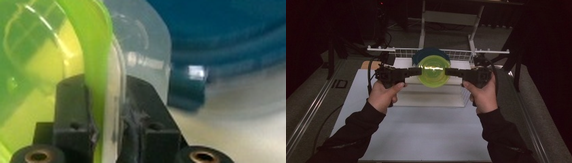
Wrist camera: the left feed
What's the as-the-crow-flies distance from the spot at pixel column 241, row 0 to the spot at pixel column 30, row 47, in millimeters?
126 mm
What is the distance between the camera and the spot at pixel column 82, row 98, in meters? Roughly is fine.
0.09 m
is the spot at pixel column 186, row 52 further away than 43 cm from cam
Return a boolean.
false
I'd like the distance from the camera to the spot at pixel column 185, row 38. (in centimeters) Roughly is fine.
20 cm
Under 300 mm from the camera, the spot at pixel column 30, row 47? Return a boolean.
true
